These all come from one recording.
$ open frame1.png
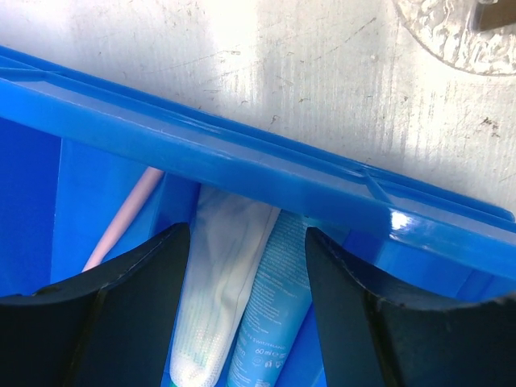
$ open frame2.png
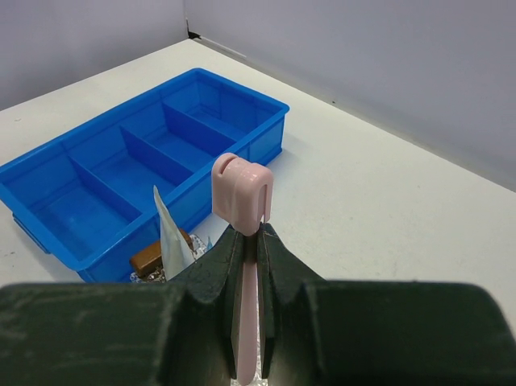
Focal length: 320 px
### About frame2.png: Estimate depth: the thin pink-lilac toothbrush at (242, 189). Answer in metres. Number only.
0.113

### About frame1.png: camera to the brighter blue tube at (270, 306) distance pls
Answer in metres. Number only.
0.171

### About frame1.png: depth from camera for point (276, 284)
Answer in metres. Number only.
0.168

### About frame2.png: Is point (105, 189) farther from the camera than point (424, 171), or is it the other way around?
point (424, 171)

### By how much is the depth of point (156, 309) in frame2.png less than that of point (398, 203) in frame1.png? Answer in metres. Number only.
0.074

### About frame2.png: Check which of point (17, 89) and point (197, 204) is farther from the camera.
point (17, 89)

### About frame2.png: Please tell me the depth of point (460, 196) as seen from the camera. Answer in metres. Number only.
0.468

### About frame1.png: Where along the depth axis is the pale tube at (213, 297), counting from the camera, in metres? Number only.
0.177

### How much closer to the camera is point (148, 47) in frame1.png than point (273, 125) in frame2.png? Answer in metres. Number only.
0.288

